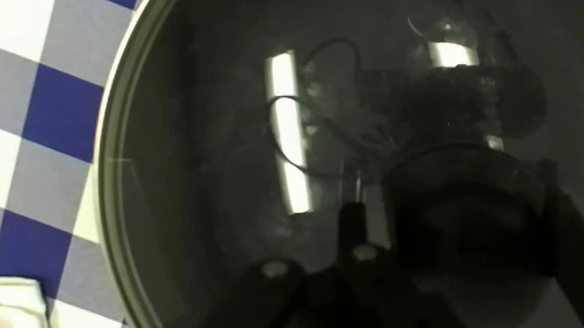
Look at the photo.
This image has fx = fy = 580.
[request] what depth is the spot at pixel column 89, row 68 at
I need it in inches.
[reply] About 13 in
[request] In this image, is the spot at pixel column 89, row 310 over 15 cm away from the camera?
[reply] Yes
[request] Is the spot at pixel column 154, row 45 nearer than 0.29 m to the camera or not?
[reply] Yes
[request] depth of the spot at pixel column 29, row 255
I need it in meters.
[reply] About 0.35 m
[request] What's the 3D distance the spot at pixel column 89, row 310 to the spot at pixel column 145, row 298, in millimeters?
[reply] About 148 mm
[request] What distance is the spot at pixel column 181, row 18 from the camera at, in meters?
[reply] About 0.21 m
